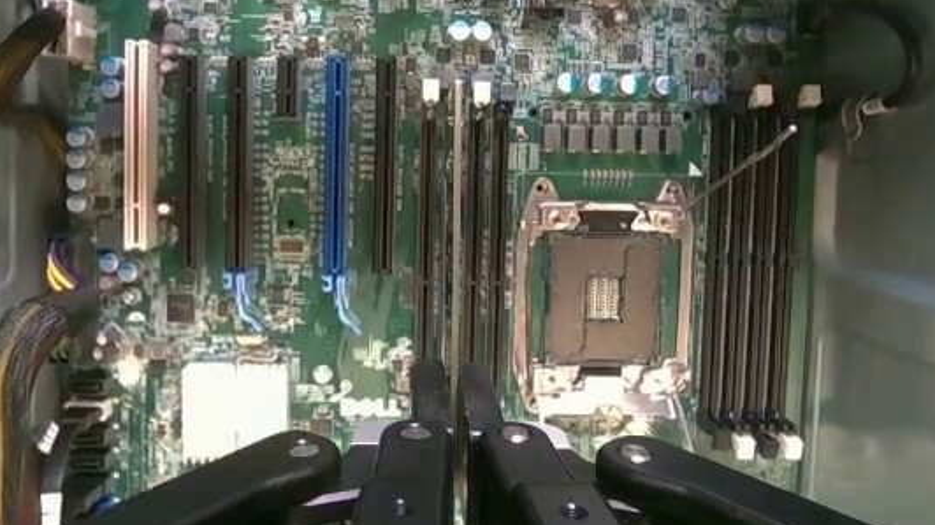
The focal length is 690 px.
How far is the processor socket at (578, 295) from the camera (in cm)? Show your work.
True size ≈ 7.7 cm
Endpoints: (514, 294), (692, 298)
Size in the image = √((692 - 514)² + (298 - 294)²) = 178 px
Distance = focal length · true size / size in the image = 690 · 7.7 / 178 = 29.8 cm
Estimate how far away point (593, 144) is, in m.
0.288
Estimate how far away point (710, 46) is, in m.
0.292
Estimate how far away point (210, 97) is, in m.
0.290
